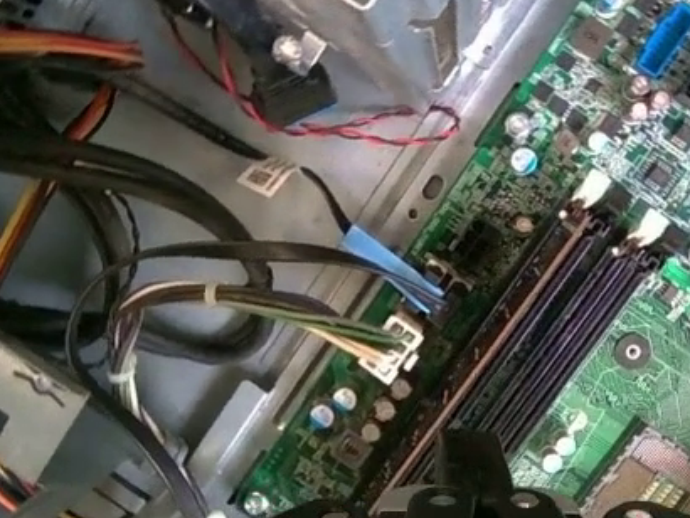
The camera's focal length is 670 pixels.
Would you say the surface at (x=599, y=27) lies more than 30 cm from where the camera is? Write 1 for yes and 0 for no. 0
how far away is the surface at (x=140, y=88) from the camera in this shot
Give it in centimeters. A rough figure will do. 23 cm
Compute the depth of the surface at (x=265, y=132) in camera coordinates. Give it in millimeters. 235 mm
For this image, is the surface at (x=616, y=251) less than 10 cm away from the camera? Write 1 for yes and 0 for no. 0
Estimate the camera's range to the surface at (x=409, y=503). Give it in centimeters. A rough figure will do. 11 cm
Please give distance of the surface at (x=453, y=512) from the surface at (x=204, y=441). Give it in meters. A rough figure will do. 0.15 m
